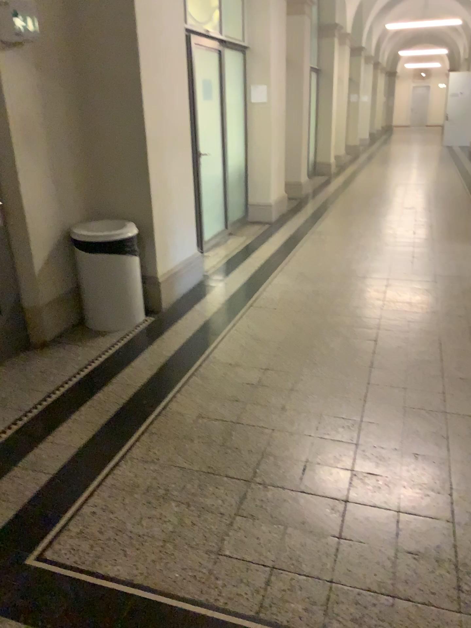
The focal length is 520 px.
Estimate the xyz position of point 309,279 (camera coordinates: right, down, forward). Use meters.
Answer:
(0.68, -0.25, 4.72)

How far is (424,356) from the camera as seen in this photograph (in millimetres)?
3273

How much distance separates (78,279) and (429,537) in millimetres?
2808

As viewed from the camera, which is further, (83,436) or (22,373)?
(22,373)

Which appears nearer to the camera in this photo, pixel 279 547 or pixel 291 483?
pixel 279 547

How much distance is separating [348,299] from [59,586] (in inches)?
121

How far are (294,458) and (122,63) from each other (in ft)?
9.34

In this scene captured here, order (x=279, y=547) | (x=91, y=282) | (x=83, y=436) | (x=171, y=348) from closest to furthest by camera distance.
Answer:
(x=279, y=547) → (x=83, y=436) → (x=171, y=348) → (x=91, y=282)

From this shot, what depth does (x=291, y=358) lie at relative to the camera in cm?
329

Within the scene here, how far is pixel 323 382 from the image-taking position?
2.99 m

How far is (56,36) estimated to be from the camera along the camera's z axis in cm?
338

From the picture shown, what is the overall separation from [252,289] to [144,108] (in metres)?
1.70

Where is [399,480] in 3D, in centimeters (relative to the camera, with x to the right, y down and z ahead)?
(70, 73, 220)

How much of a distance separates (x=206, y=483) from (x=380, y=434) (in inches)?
34.9

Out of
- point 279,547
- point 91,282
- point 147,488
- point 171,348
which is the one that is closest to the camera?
point 279,547

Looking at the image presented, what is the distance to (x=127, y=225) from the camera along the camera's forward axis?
12.3ft

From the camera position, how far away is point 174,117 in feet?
13.4

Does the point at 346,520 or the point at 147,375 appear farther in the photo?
the point at 147,375

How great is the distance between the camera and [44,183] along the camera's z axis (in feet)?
11.3

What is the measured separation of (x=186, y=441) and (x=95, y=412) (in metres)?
0.57

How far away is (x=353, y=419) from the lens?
2643 millimetres

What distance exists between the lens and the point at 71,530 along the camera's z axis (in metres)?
1.98

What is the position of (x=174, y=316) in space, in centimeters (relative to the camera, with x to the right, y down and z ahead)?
(-46, 7, 401)
